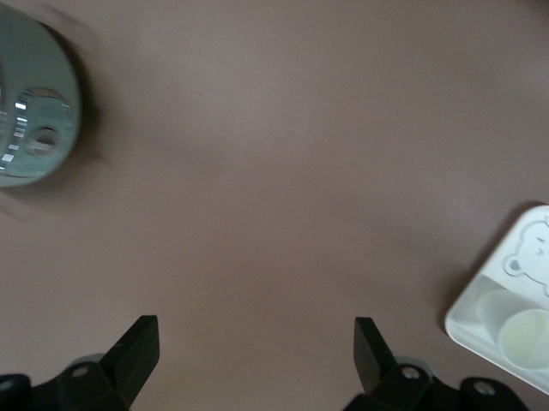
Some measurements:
Question: How far forward along the tool axis does the tray at (x=493, y=273) sit relative to the gripper's fingertips? A rough figure will do.
Answer: about 279 mm

Question: left or right to line up w/ the tray at (x=493, y=273)?
Answer: right

